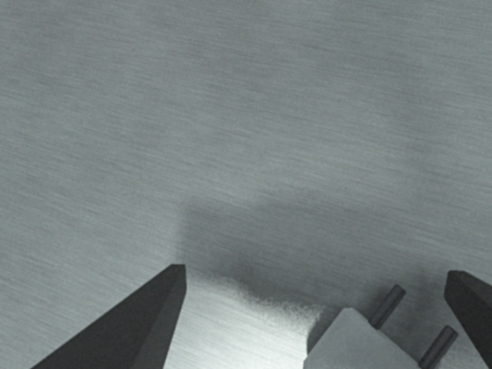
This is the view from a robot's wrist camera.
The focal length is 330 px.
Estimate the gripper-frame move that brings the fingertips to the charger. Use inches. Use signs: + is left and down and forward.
(-0.6, +0.6, -0.6)
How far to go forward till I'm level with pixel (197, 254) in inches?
0.9
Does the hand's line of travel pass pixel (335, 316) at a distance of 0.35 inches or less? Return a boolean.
false
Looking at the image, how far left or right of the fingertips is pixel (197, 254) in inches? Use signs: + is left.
+1.8
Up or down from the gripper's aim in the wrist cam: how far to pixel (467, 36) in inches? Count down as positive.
-3.2
